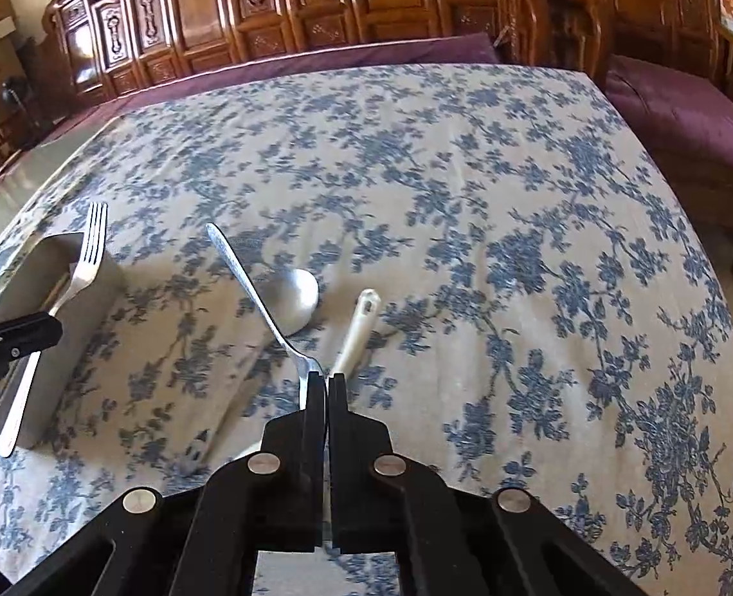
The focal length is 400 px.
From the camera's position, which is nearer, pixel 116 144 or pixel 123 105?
pixel 116 144

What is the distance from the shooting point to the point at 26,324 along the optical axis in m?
0.162

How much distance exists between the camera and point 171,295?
31.3 centimetres

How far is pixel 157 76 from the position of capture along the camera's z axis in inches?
49.73

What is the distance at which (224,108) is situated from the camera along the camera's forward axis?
0.580 m

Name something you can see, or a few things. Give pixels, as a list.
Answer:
- long metal spoon (250,292)

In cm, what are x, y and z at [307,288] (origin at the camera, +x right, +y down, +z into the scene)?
(-4.2, -0.7, 27.9)

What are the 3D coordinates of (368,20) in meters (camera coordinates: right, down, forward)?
(0.030, -0.877, 1.039)

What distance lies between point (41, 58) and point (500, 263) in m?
2.321

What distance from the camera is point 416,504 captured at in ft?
0.227

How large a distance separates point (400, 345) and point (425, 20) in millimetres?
1176

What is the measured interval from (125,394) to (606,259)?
38.8 cm

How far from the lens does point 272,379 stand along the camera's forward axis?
0.820 feet

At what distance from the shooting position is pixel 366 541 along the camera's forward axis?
0.220ft

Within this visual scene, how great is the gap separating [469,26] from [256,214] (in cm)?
107.1

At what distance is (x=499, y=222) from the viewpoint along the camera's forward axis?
1.036 ft

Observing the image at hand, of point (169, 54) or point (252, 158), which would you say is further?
point (169, 54)

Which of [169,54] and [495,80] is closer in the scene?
[495,80]
